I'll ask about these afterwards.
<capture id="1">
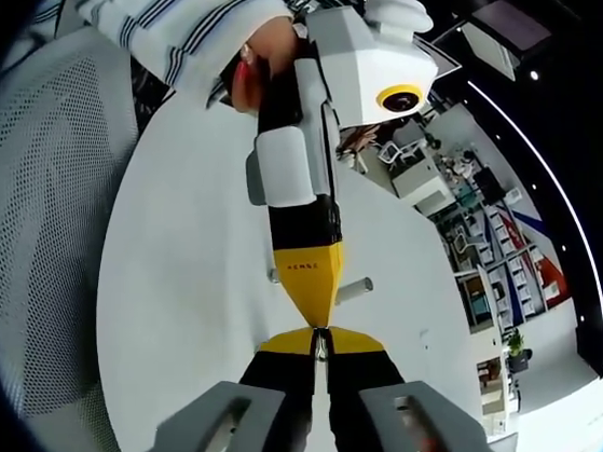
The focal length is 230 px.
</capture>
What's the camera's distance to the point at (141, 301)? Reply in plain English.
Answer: Roughly 15.8 cm.
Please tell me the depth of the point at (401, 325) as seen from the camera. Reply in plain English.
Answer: I'd say 39.8 cm.
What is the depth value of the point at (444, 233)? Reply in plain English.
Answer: The point at (444, 233) sits about 399.9 cm away.
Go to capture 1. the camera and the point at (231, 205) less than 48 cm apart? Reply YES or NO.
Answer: YES
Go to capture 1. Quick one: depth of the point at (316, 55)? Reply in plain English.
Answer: The depth is 8.2 cm.
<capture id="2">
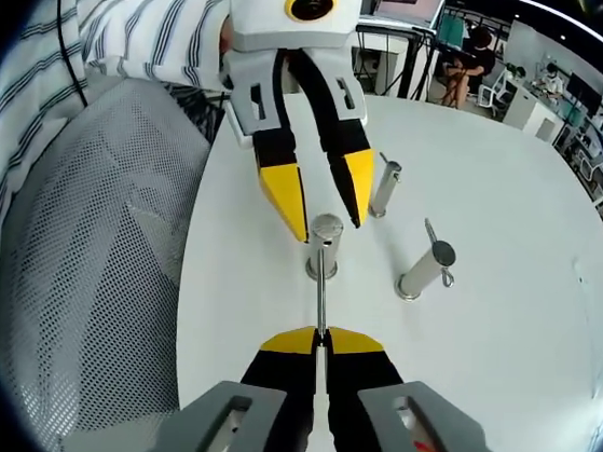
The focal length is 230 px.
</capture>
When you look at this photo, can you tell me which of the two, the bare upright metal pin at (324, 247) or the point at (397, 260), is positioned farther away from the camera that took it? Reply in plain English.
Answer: The point at (397, 260) is the more distant one.
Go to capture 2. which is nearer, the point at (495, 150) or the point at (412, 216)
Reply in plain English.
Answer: Should be the point at (412, 216).
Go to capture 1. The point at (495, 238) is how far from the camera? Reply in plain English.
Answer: 364.6 cm, roughly.
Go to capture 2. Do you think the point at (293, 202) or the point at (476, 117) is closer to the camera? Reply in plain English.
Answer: The point at (293, 202), I think.
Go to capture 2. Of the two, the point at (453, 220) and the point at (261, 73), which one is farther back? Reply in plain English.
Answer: That would be the point at (453, 220).
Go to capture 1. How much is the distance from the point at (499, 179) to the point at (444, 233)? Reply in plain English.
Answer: Best guess: 208.5 cm.
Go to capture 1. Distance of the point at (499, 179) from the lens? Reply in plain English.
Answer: It's about 371.0 cm away.
